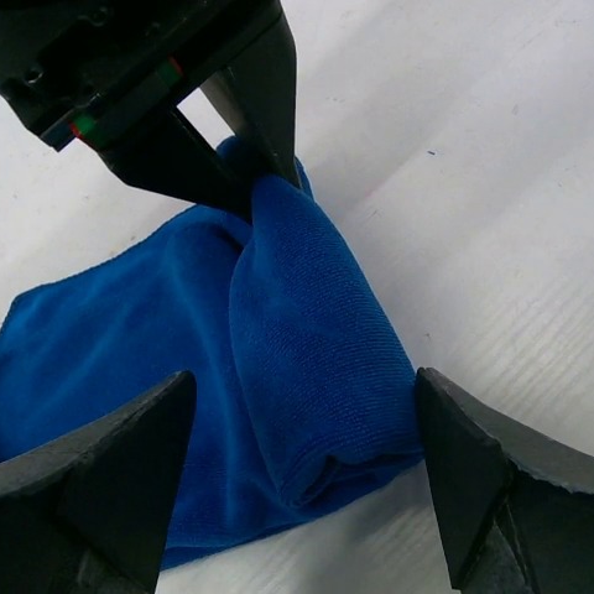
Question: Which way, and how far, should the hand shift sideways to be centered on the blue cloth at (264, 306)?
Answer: left: 0.014 m

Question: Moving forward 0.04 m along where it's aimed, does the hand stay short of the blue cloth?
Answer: no

